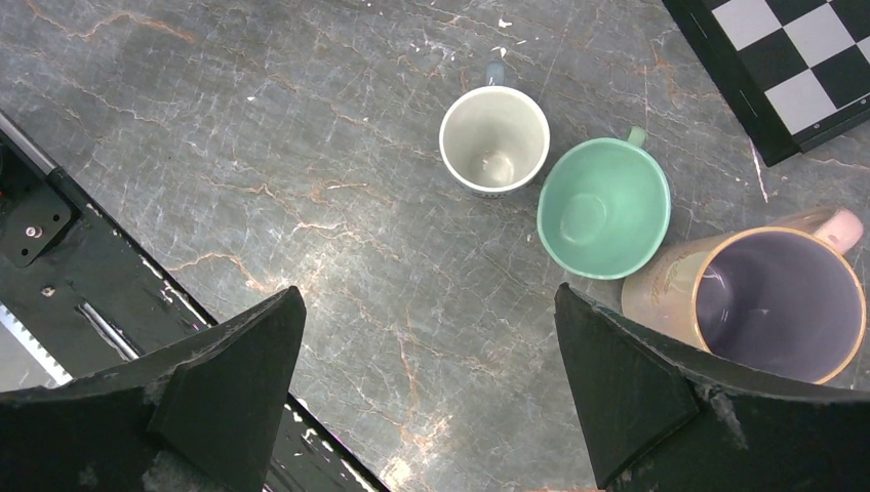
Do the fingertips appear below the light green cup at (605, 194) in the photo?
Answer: Yes.
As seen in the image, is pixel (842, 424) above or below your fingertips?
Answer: In the image, pixel (842, 424) is below the fingertips.
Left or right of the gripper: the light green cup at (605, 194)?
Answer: That's right.
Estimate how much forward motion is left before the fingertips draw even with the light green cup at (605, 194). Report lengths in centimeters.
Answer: 16.6 centimeters more.
